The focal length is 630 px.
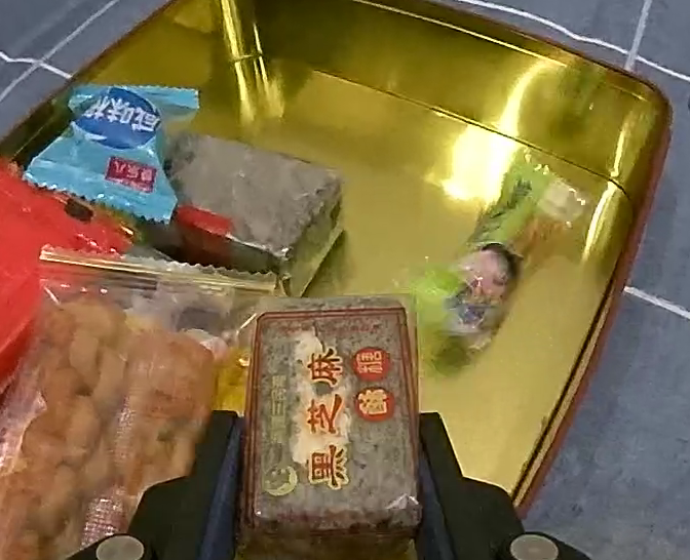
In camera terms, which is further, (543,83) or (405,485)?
(543,83)

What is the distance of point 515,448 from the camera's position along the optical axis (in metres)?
0.162

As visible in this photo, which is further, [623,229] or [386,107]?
[386,107]

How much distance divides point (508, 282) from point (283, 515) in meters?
0.109

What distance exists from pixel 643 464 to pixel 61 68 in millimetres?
288

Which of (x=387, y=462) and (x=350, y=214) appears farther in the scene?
(x=350, y=214)

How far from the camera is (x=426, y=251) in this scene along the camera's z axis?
19.9 centimetres

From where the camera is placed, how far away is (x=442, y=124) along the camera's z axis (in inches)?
9.00

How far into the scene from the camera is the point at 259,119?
236mm

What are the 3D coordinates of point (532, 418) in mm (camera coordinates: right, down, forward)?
(52, 38, 166)

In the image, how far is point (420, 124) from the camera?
22.9 cm

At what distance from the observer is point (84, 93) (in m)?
0.191

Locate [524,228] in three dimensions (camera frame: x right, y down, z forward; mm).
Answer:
(55, -16, 190)

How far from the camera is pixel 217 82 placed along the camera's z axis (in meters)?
0.246

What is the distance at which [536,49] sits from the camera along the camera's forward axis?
0.187 meters

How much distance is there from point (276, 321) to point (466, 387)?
0.073m

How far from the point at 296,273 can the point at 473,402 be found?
62mm
